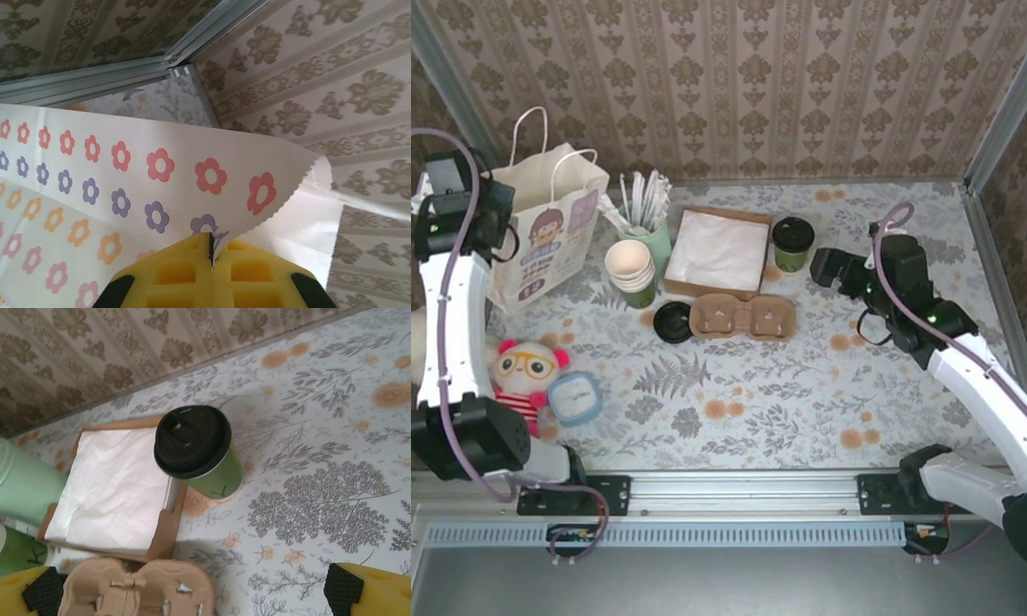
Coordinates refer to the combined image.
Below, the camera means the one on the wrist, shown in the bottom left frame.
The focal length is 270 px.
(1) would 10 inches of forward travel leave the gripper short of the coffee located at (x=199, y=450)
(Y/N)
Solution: N
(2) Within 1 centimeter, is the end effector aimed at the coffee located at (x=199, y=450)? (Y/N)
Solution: N
